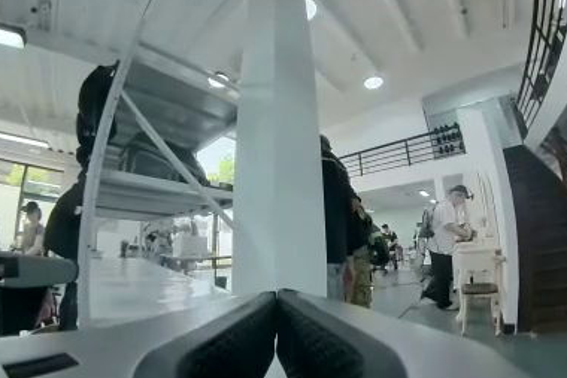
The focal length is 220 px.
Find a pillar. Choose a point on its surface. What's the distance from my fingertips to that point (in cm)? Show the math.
Where the fingertips would meet: pixel (265, 282), depth ≈ 10.7 cm
Pillar: pixel (281, 136), depth ≈ 69.7 cm
Forward = object depth − fingertip depth = 69.7 − 10.7 = 59.0 cm
Right of the fingertips ≈ 1.4 cm
Down from the fingertips ≈ -17.9 cm
Distance = √(forward² + right² + down²) = √(59.0² + 1.4² + (-17.9)²) = 61.7 cm
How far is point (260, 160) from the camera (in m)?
0.702
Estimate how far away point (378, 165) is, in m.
6.326
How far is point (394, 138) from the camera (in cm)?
612.8
